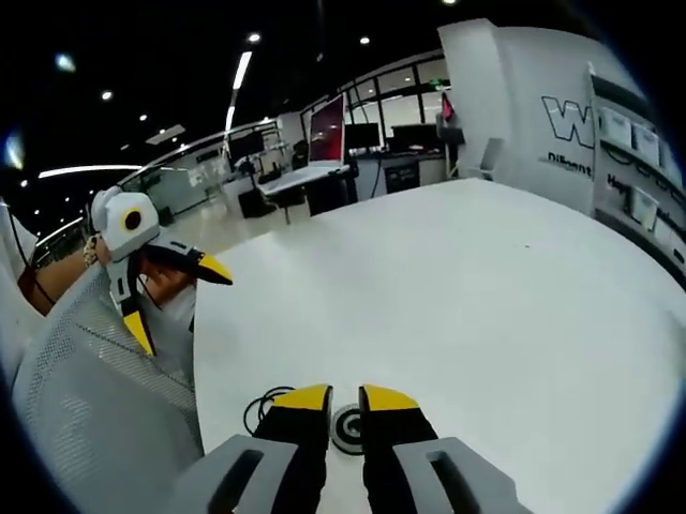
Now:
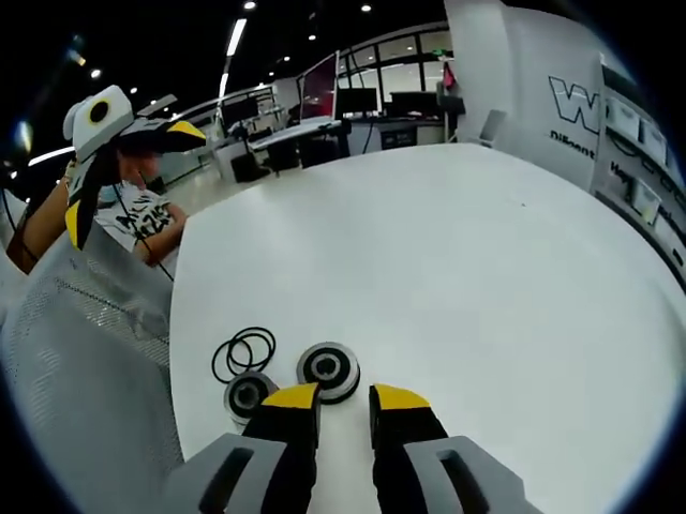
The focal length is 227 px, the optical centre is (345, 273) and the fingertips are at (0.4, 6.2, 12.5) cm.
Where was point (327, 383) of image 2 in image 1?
[352, 439]
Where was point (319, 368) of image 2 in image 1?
[349, 427]
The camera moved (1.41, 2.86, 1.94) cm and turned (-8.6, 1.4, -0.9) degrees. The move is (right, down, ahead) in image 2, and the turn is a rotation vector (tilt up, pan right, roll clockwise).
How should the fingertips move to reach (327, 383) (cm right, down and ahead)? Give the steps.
In image 1: (352, 439)
Lens distortion: too large to triangulate
Depth ≈ 13.1 cm
Right of the camera ≈ -1.1 cm
Down from the camera ≈ 7.0 cm
Offset = (right, down, depth) - fingertips = (-1.1, 7.0, 13.1) - (0.4, 6.2, 12.5) = (-1.5, 0.8, 0.6) cm
Between the fingers? maybe
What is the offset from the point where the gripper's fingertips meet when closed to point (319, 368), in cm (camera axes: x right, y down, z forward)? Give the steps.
In image 1: (349, 427)
Lens distortion: large, but it has little effect on this depth
Corrected for the turn = (349, 427) rotated by (8.6, -1.4, 0.9) degrees = (341, 382)
Shift in x = 341 - 319 = 22 px
Pixels from centre = 341 - 345 = -4 px
Depth = (focal length * move right - pixels from centre * move ahead) / shift = (227 * 1.41 - (-4) * 1.94) / 22 = (320.07 - (-7.76)) / 22 = 327.83 / 22 = 14.9 cm
Right of the camera ≈ -1.8 cm
Down from the camera ≈ 6.7 cm
Offset = (right, down, depth) - fingertips = (-1.8, 6.7, 14.9) - (0.4, 6.2, 12.5) = (-2.2, 0.5, 2.4) cm
Between the fingers? no
